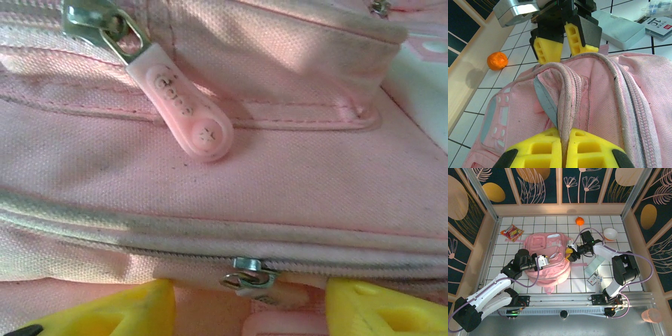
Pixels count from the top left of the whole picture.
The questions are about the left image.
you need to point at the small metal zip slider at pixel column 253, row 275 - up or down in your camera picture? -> Up.
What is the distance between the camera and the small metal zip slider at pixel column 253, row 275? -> Approx. 3.2 inches.
